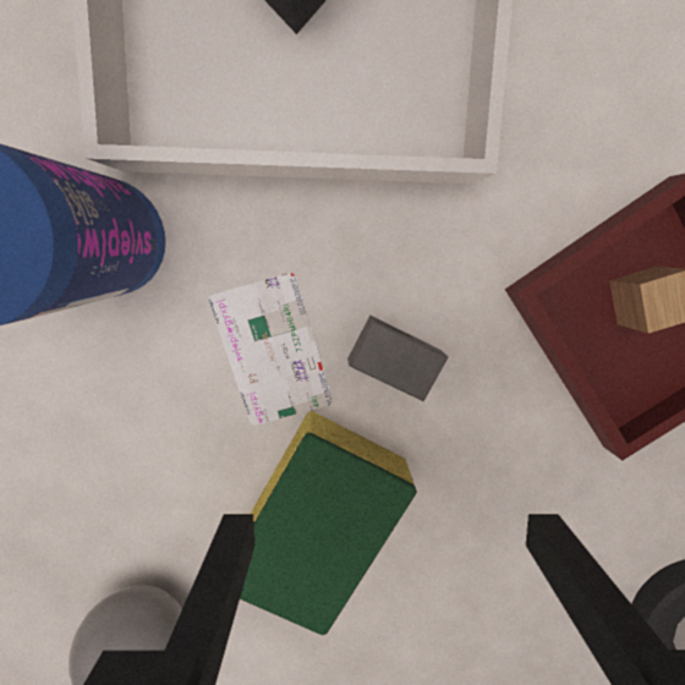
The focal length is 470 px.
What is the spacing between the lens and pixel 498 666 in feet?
1.121

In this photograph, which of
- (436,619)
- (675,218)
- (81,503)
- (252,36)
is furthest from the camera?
(436,619)

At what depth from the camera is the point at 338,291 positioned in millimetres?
281

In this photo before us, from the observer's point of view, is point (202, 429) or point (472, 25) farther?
point (202, 429)

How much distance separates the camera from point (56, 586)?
316 mm

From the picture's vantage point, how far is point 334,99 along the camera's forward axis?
0.255 metres

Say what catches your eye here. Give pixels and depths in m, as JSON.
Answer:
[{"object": "block", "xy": [396, 359], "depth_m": 0.269}, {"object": "tray", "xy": [593, 330], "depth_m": 0.288}, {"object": "sponge", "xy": [323, 522], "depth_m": 0.267}, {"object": "bottle", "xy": [70, 236], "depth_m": 0.170}, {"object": "card", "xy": [270, 349], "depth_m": 0.286}, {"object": "ball", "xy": [122, 626], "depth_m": 0.267}]

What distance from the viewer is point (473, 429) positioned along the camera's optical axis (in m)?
0.302

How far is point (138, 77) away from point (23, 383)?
0.627 feet

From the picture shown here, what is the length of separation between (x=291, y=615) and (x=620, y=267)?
28.7cm

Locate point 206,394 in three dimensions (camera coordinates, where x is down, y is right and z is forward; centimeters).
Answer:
(3.2, -8.5, 29.1)

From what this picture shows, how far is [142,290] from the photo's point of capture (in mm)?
277

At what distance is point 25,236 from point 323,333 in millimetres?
165

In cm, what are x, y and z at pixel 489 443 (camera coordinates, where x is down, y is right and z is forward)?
(6.6, 9.6, 30.4)

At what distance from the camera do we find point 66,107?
25.5cm

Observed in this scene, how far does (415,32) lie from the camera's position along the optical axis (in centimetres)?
25.0

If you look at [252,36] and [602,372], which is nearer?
[252,36]

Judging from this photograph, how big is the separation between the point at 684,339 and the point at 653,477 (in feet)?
0.313
